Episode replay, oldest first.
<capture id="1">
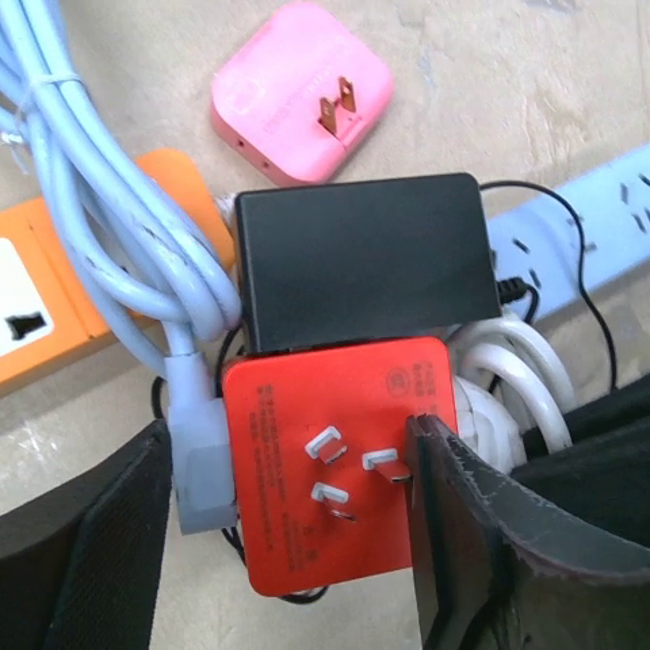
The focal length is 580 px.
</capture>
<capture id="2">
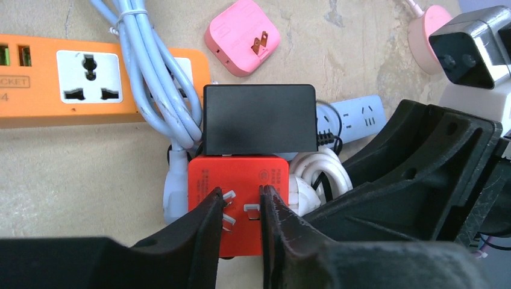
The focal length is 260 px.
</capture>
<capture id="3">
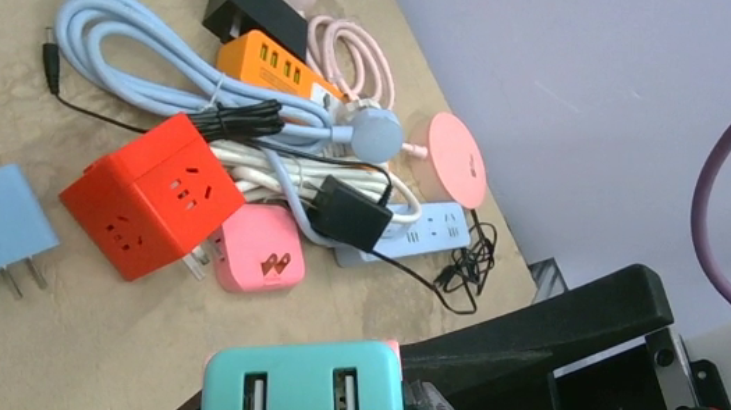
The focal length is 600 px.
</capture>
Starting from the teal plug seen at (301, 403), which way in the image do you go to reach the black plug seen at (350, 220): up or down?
up
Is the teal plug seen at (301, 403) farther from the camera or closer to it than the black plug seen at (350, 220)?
closer
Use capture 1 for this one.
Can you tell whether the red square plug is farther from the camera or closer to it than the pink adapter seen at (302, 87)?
closer
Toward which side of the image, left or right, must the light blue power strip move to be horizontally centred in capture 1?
left
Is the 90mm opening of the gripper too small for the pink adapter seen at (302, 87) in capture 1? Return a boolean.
False
